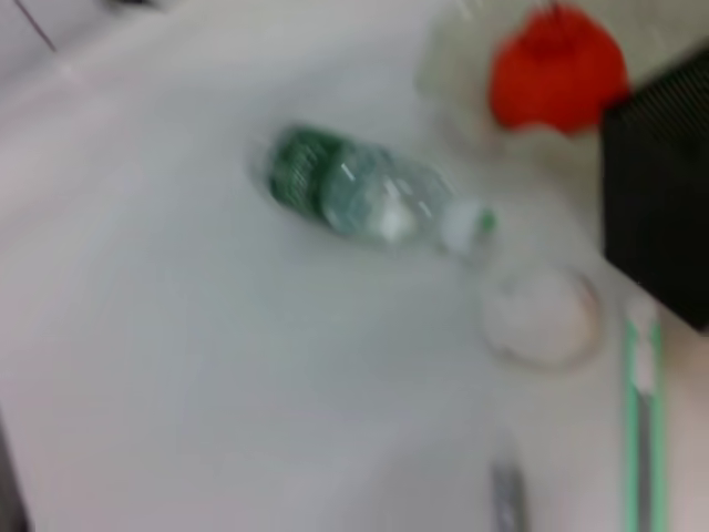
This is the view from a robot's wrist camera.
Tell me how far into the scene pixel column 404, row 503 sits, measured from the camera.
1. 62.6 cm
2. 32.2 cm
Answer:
2
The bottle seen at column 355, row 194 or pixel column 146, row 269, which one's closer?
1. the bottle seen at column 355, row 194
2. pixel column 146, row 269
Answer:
1
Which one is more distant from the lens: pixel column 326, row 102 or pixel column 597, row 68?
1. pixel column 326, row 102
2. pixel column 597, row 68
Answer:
1
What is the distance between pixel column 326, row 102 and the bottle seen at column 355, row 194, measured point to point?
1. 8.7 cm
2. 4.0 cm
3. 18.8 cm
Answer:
3
